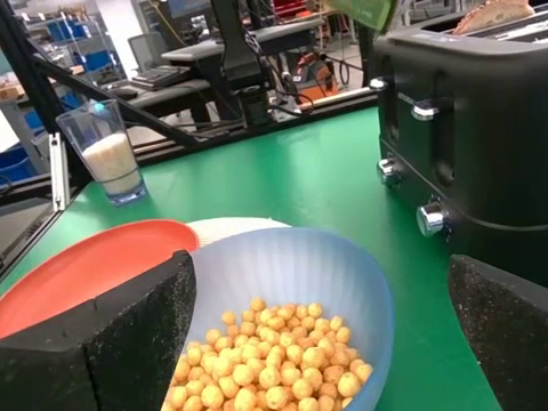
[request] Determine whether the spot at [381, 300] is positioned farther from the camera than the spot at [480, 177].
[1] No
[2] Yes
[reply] 1
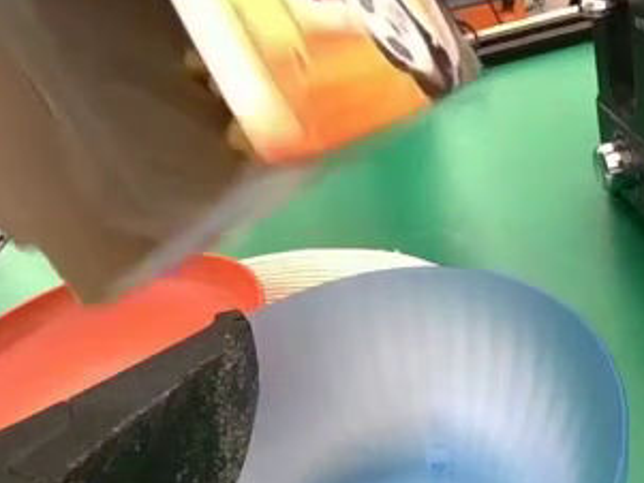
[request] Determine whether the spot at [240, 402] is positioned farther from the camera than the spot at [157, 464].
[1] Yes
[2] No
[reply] 1
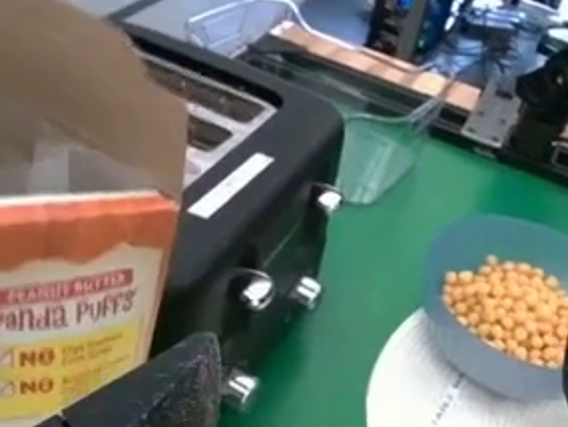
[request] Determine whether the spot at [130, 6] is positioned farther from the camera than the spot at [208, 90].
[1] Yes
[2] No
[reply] 1
